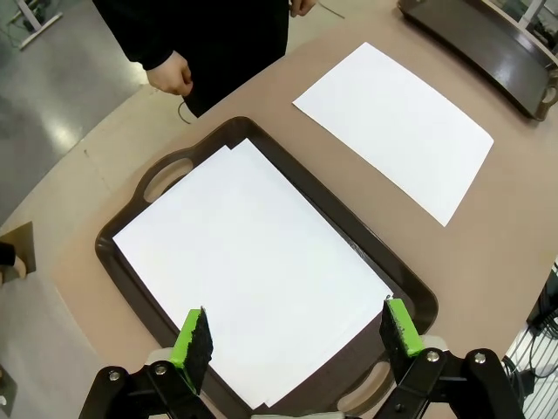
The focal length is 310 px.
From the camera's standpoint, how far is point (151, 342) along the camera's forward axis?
14.63 inches

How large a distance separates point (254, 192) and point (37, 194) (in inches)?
66.25

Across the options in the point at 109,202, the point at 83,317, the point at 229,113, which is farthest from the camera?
the point at 229,113

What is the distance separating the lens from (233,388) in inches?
14.09

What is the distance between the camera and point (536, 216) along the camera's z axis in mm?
427

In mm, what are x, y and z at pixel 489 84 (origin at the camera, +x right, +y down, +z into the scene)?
(419, -282, 498)

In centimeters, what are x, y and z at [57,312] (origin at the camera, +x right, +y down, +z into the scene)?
(-111.3, 43.9, 123.1)

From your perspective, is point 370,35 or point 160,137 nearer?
point 370,35

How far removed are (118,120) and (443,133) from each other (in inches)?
64.97

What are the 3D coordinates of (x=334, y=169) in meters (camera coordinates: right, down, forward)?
(0.073, -0.076, 0.440)

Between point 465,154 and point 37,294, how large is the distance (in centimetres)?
182.8

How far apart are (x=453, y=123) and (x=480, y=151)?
0.07 meters

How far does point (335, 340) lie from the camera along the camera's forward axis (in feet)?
1.23

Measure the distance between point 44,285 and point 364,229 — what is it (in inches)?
63.75

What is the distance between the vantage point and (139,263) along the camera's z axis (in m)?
0.40

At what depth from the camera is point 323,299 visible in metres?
0.39

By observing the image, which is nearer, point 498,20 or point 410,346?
point 410,346

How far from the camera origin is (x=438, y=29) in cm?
53.3

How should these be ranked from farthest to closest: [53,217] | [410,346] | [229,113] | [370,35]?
[53,217]
[370,35]
[229,113]
[410,346]

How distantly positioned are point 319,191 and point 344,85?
20.8 cm

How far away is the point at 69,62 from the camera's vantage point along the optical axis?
165.0 centimetres

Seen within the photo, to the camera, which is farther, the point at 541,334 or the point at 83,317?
the point at 541,334

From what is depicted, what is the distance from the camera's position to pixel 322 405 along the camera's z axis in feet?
1.16
